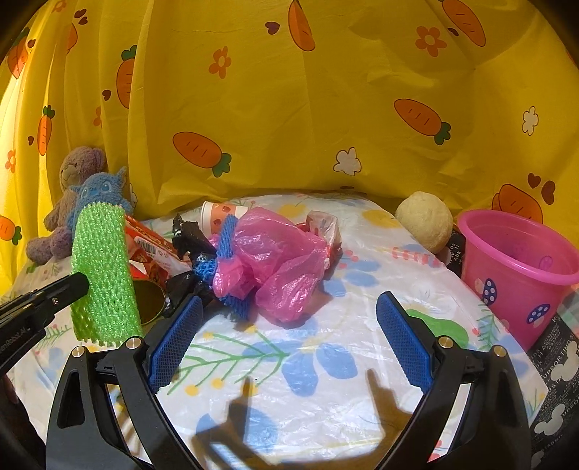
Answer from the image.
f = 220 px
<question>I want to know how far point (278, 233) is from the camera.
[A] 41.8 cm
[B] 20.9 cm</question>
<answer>B</answer>
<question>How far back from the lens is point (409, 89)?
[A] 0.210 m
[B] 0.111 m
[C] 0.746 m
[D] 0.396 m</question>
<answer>D</answer>
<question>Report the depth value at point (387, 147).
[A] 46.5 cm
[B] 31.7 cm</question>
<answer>A</answer>
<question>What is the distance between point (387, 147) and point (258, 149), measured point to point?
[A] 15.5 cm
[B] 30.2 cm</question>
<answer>B</answer>
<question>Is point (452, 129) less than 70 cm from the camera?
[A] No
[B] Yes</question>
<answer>B</answer>
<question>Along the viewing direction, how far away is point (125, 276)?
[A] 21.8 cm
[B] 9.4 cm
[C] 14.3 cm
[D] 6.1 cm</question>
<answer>C</answer>
